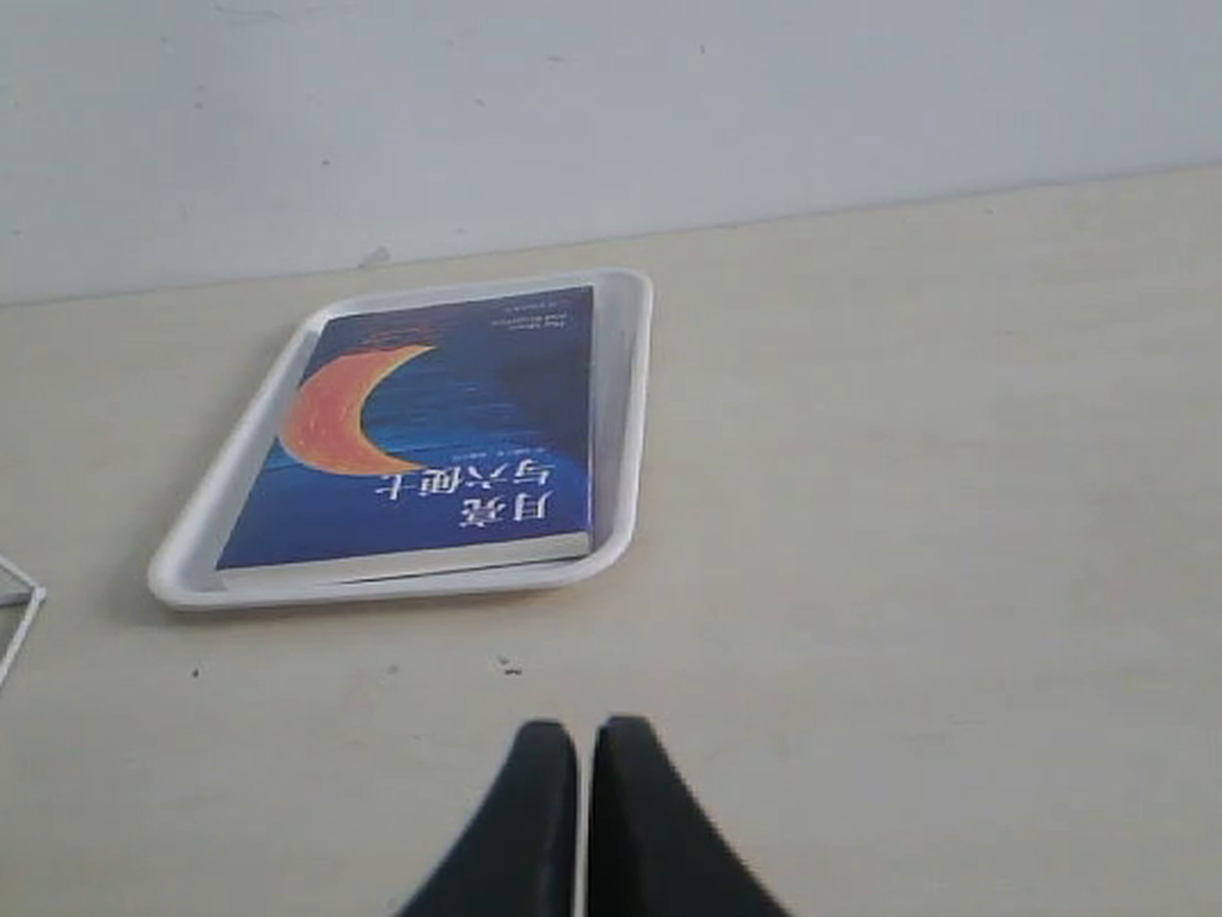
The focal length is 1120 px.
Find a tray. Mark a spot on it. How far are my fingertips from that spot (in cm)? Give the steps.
Where the fingertips would meet: at (585, 800), depth ≈ 12.0 cm
Tray: at (630, 436), depth ≈ 47.3 cm
Ahead = object depth - fingertip depth = 47.3 - 12.0 = 35.3 cm
Right of the fingertips ≈ 1.7 cm
Down from the fingertips ≈ -5.9 cm
Distance = sqrt(ahead^2 + right^2 + down^2) = sqrt(35.3^2 + 1.7^2 + (-5.9)^2) = 35.8 cm
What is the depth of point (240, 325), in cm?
65.6
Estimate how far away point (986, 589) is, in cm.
37.8
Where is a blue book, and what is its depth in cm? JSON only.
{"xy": [427, 445], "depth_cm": 49.2}
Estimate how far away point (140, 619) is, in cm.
43.6
